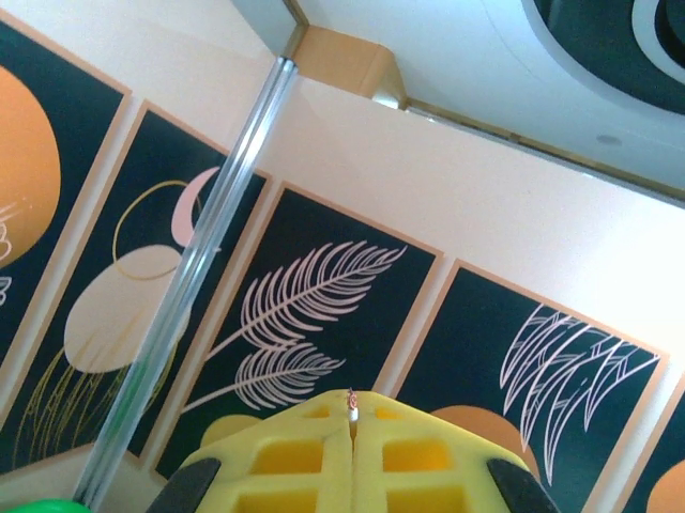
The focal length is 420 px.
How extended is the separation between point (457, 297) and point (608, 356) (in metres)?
0.232

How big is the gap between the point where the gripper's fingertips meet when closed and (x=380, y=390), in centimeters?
65.2

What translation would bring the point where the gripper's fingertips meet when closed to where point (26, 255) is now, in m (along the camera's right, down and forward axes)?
(-0.404, -0.038, 0.443)

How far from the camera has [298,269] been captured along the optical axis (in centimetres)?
77.9

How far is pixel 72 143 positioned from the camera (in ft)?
1.721

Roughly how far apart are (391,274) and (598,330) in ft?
1.067

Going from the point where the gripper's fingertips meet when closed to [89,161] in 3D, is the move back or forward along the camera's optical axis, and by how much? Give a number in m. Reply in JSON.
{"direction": "forward", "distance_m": 0.462}

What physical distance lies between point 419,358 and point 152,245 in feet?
1.613

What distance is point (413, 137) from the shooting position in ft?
2.396

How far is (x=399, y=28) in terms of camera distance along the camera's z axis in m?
2.592

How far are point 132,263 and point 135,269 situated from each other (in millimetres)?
16

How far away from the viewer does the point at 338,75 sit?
2.987 metres

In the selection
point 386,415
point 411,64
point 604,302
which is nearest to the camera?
point 386,415

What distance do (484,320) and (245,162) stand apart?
513 millimetres

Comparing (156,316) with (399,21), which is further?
(399,21)

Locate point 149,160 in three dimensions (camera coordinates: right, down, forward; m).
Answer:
(-0.292, -0.150, 0.643)

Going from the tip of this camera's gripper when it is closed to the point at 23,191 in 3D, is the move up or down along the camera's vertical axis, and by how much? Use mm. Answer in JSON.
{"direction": "up", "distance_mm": 114}

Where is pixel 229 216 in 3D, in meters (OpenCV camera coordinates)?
(-0.215, -0.083, 0.821)

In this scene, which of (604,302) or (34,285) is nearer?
(34,285)

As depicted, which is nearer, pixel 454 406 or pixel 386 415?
pixel 386 415

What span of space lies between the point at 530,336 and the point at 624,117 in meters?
2.410

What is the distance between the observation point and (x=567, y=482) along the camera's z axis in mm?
623

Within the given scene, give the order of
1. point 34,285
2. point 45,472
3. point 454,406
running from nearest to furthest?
point 34,285 → point 454,406 → point 45,472

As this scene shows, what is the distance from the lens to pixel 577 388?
629mm

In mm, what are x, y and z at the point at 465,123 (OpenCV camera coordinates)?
(1000, -1089, 3387)

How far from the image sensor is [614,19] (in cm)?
189.2

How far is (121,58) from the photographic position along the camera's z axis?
0.532 metres
